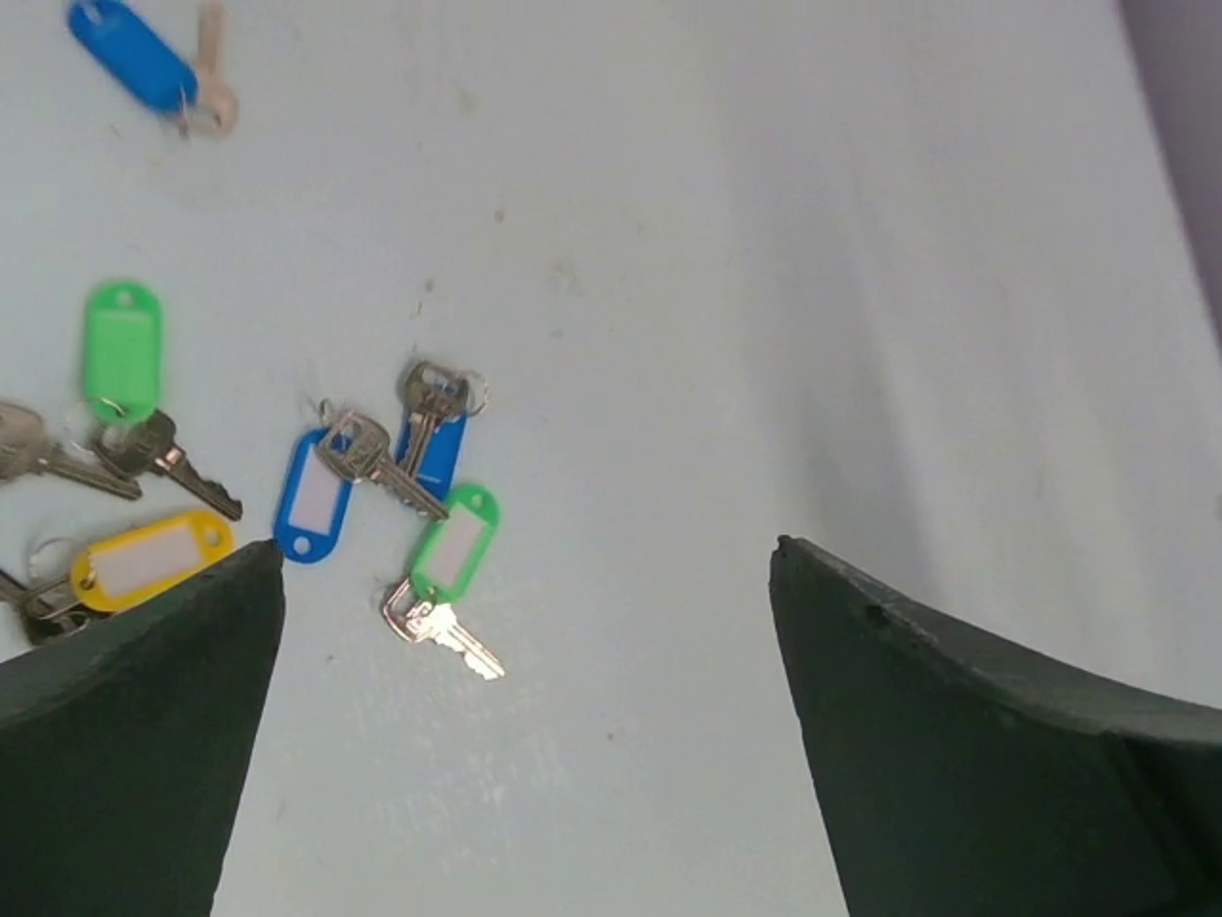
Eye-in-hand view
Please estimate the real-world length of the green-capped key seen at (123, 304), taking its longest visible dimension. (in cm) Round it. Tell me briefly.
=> close to 5cm
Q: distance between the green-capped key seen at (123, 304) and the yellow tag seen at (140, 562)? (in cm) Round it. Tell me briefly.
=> Close to 9cm.
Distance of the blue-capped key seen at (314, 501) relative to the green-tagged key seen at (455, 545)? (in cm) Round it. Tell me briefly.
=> Close to 5cm.
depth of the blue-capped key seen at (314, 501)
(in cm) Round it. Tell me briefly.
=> Somewhere near 29cm.
